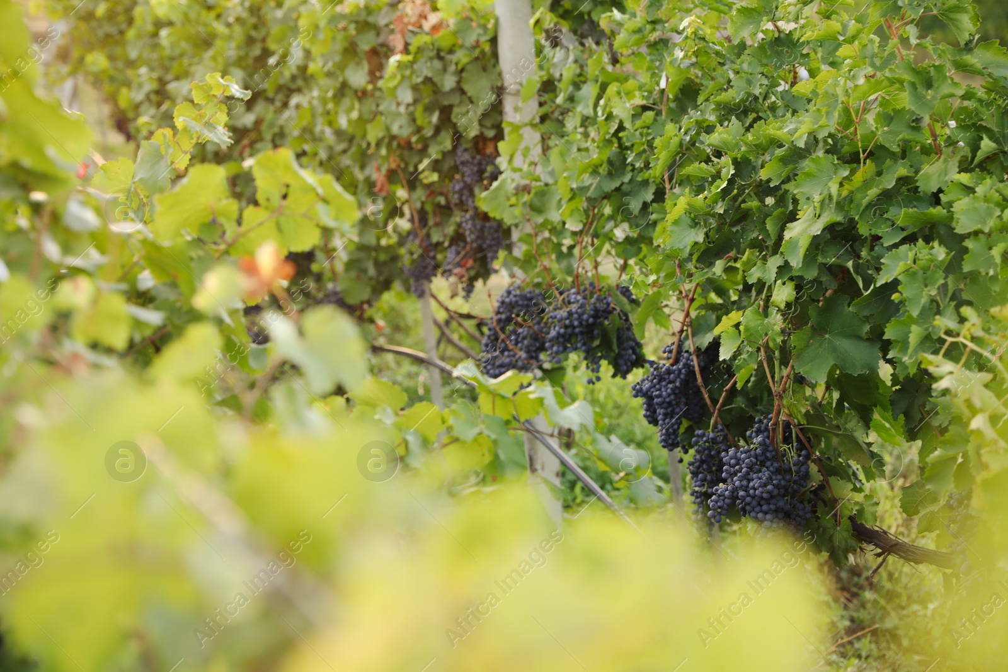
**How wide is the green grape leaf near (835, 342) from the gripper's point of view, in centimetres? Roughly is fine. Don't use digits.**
thirteen centimetres

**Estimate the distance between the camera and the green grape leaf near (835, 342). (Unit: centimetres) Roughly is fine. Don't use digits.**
one hundred forty-nine centimetres

